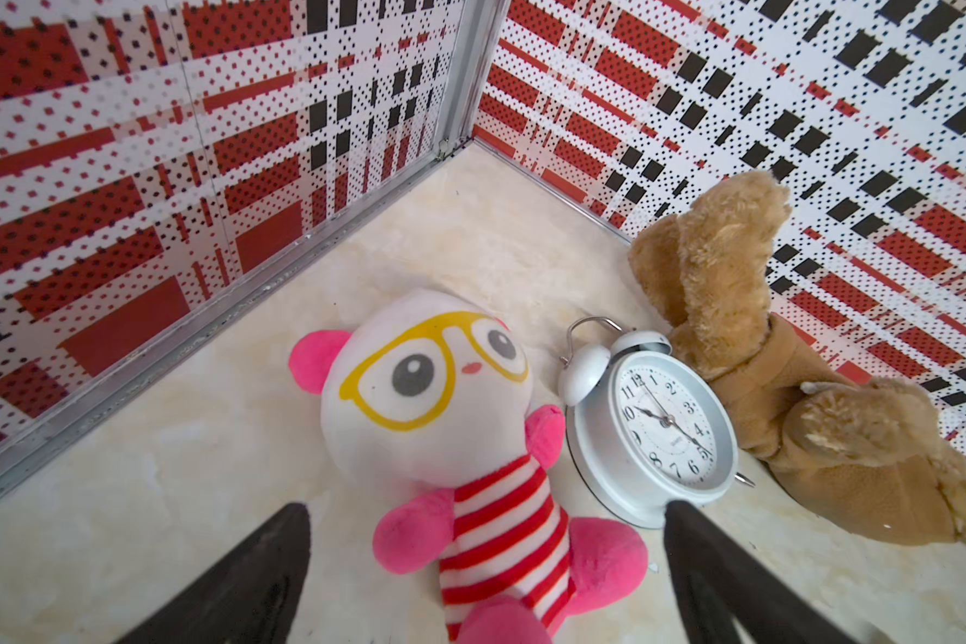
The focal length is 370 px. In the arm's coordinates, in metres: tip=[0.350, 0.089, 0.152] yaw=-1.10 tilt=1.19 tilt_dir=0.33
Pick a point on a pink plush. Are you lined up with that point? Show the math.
Pink plush: at (453, 443)
Going straight down, the gripper lands at: (419, 565)
Offset right in the image ~ 0.010 m
Offset up in the image ~ 0.046 m
Image right, in the arm's axes = (cos(yaw), sin(yaw)) = (cos(-1.10), sin(-1.10)) = (0.454, -0.891)
Image up, in the arm's axes = (-sin(yaw), cos(yaw)) = (0.891, 0.454)
Move = offset right * image right + offset up * image up = 0.010 * (0.454, -0.891) + 0.046 * (0.891, 0.454) = (0.046, 0.012) m
New position = tip + move = (0.350, 0.089) + (0.046, 0.012) = (0.396, 0.101) m
Distance to move = sqrt(0.046**2 + 0.012**2) = 0.048 m
Lined up (within 0.02 m)? 0.048 >= 0.02, so no
